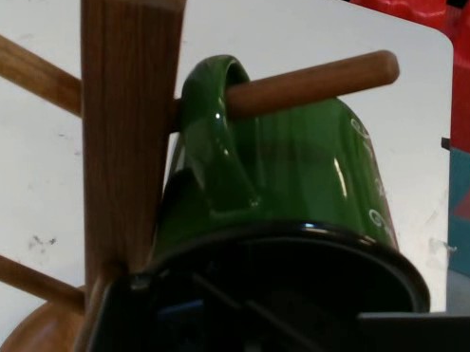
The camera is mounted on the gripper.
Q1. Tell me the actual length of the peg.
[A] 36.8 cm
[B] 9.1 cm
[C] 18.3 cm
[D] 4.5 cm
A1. D

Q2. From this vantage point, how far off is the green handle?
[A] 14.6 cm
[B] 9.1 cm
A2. A

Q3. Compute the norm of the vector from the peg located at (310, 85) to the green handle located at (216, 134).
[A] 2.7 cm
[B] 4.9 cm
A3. A

